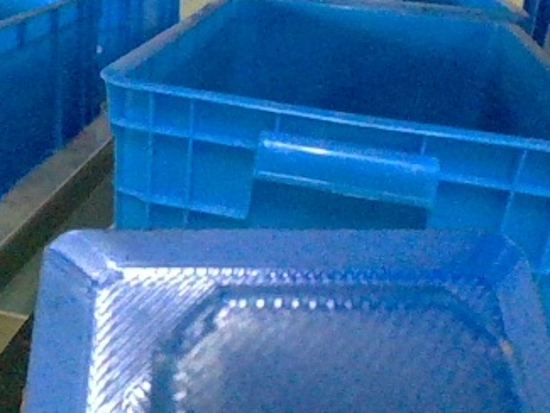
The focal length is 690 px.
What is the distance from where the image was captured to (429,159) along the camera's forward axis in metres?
0.394

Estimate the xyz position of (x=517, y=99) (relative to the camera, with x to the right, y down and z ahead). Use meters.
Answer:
(0.221, -0.101, 0.654)

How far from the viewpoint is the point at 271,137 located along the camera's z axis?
0.400 metres

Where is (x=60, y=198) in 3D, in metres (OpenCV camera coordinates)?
(-0.190, -0.006, 0.591)

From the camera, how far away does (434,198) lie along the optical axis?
401 mm

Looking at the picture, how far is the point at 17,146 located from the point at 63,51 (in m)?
0.127

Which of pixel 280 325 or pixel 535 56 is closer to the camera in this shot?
pixel 280 325

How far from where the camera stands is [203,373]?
0.230ft

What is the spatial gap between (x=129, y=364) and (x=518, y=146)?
13.90 inches

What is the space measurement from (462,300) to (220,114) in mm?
348

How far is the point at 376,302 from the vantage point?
0.236 ft

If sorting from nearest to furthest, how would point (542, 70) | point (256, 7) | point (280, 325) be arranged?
point (280, 325) → point (542, 70) → point (256, 7)

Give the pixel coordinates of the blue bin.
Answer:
(368,114)

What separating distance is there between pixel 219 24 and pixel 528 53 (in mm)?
300

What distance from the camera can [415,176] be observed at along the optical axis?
0.394 m

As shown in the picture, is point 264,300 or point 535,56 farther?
point 535,56

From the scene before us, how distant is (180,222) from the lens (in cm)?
45.4

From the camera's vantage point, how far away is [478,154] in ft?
1.295
